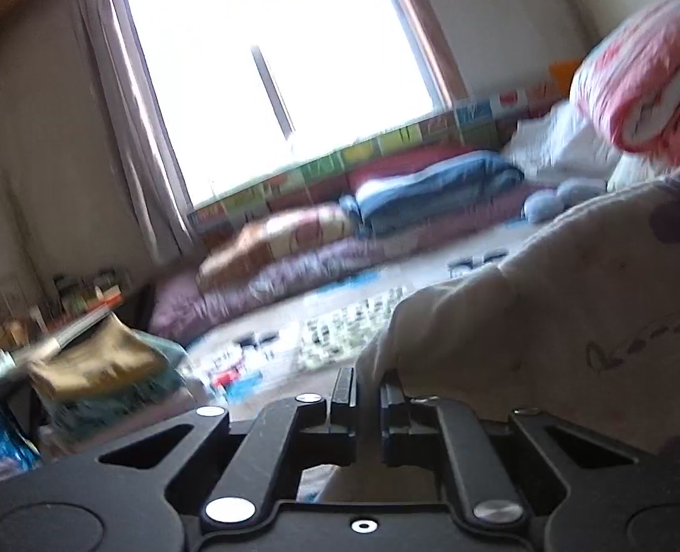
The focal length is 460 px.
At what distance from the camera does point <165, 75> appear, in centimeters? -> 178.7 centimeters
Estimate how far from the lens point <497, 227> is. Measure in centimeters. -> 126.7 centimeters
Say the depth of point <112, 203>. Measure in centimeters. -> 180.6 centimeters
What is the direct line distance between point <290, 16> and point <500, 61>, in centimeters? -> 94.4 centimeters
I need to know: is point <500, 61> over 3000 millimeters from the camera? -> no
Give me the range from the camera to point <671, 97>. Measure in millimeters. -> 783 millimeters
